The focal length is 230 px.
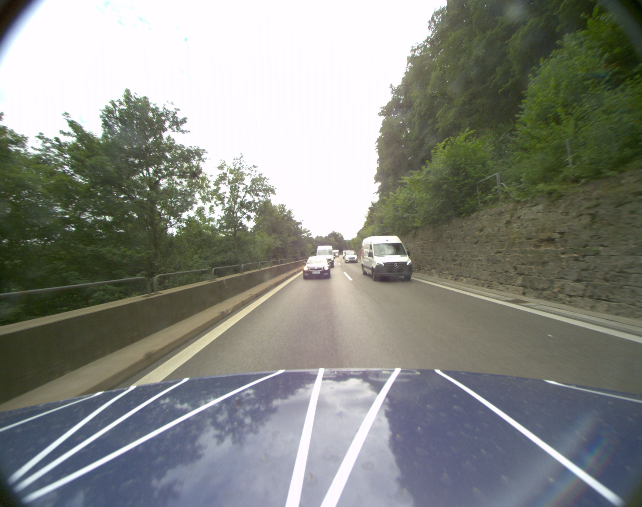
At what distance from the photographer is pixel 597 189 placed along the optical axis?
18.3ft

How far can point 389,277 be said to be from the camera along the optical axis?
14057mm

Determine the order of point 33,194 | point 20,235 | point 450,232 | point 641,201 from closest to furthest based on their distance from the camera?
point 641,201 → point 33,194 → point 20,235 → point 450,232

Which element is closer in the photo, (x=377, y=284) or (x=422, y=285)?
(x=422, y=285)

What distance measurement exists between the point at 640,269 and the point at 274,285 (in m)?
11.1

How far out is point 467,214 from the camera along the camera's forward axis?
11176mm

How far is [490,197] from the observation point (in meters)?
9.46

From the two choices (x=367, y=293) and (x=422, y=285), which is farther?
(x=422, y=285)

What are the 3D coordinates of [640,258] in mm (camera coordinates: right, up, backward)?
(6364, -43, -4514)

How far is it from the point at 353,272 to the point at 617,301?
14.6 m

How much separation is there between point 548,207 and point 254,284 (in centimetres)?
1087

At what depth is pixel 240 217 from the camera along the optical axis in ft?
70.6

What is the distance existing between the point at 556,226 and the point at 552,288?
5.71 ft

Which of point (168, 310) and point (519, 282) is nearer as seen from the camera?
point (168, 310)

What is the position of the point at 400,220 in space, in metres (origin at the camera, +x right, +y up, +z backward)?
(6.72, 3.02, -19.41)

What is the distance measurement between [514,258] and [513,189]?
12.0 feet

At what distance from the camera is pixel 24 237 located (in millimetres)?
7950

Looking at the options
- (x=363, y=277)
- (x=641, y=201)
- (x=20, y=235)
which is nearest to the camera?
(x=641, y=201)

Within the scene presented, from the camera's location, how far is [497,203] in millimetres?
9338

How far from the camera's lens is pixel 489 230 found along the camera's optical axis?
29.4 feet

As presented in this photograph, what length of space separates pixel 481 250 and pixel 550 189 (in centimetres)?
295

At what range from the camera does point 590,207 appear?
18.2 feet

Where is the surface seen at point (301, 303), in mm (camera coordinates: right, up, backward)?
(-722, -1650, -7759)
